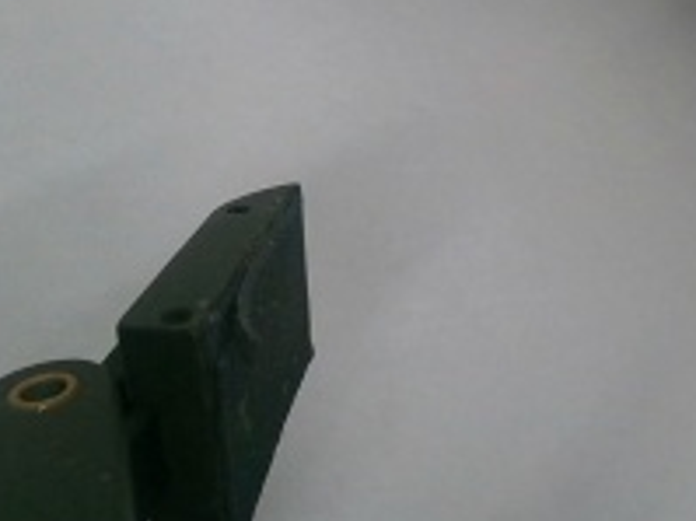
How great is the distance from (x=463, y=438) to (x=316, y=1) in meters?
0.111

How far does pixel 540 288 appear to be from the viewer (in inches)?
7.05

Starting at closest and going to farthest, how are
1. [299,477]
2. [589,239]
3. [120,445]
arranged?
[120,445], [299,477], [589,239]

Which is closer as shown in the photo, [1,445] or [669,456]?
[1,445]

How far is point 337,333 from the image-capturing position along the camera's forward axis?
15.9cm

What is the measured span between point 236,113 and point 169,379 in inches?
4.22

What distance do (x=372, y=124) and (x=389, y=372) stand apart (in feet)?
0.196

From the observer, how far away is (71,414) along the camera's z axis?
0.069 m

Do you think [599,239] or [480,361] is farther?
[599,239]

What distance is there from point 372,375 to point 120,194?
61mm

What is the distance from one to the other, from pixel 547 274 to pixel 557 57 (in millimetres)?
70

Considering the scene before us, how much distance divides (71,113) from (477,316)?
0.094 meters

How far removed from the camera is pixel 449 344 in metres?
0.166

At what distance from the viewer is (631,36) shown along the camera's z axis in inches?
8.88

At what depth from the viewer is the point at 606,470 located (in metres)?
0.167

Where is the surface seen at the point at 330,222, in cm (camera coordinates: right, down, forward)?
(-0.3, -0.8, 16.8)

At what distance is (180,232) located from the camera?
156mm

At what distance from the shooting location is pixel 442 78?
0.193 metres

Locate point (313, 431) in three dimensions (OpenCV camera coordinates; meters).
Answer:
(-0.006, 0.033, 0.150)

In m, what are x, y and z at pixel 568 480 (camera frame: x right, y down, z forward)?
(0.048, 0.048, 0.163)

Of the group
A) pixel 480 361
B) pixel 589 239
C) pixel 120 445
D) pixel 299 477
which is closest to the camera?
pixel 120 445

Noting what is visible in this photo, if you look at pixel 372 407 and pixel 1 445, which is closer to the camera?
pixel 1 445

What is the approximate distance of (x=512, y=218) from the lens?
0.604 feet
